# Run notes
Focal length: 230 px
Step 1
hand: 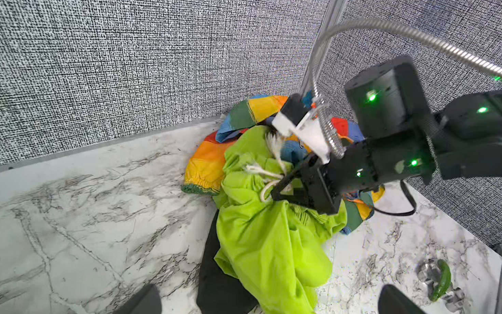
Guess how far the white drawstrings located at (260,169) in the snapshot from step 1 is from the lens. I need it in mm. 349 millimetres, roughly.
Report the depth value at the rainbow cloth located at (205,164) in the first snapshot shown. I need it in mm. 457 millimetres from the camera.
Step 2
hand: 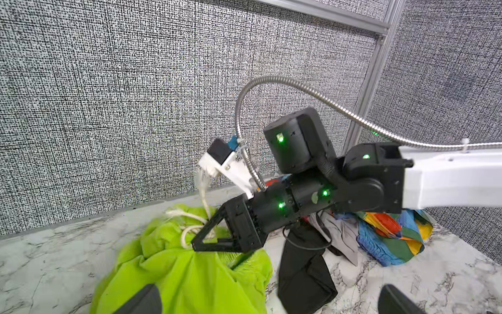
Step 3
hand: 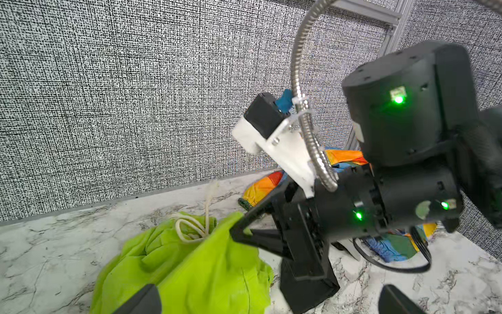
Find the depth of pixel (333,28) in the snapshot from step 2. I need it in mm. Pixel (333,28) in the snapshot from step 2 sits about 685 millimetres away.
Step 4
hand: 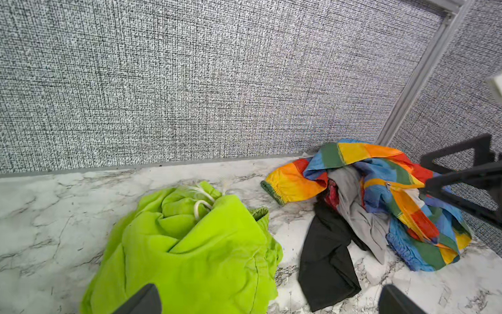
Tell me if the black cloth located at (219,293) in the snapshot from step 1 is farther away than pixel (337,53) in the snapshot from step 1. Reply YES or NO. NO
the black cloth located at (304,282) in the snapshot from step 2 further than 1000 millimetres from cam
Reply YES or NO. NO
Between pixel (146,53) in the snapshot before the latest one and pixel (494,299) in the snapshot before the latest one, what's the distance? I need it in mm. 866 millimetres
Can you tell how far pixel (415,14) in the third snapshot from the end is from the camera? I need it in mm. 705 millimetres.
